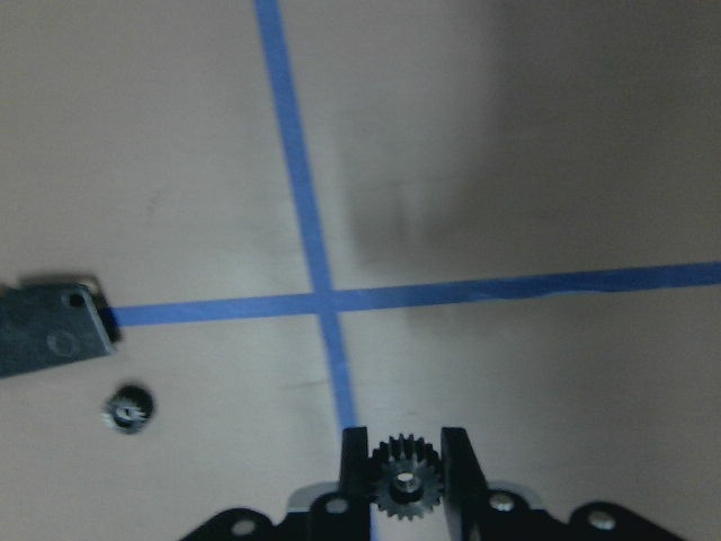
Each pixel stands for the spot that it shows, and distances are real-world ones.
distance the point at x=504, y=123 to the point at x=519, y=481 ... 17 cm.
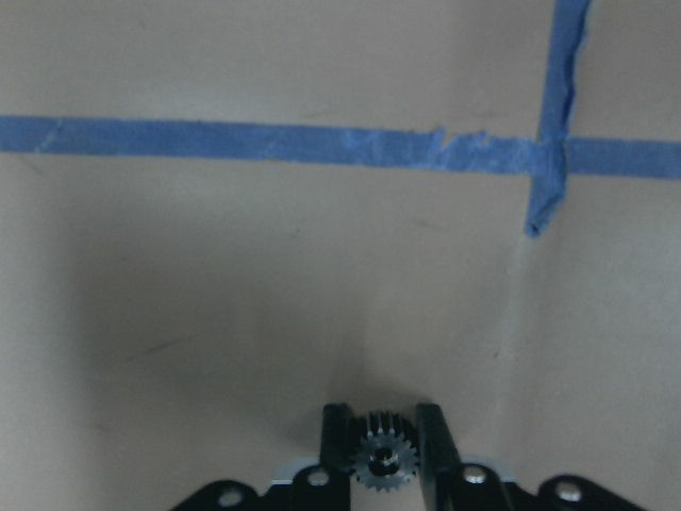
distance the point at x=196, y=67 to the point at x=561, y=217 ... 11 cm.
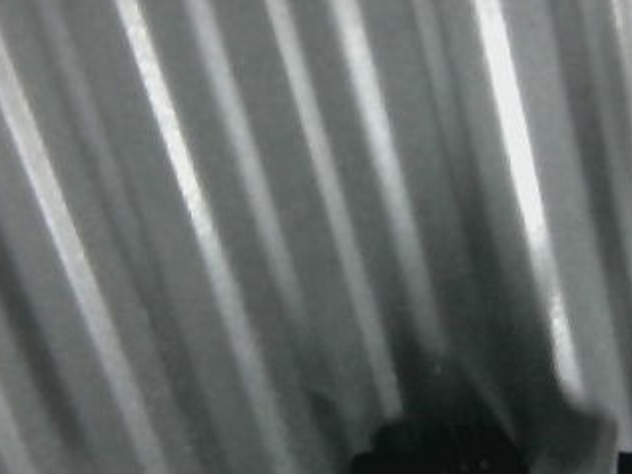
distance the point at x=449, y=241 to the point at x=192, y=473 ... 6 cm.
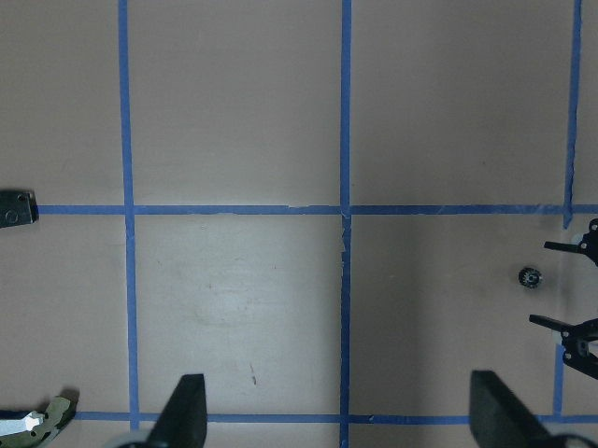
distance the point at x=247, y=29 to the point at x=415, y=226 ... 28 cm.
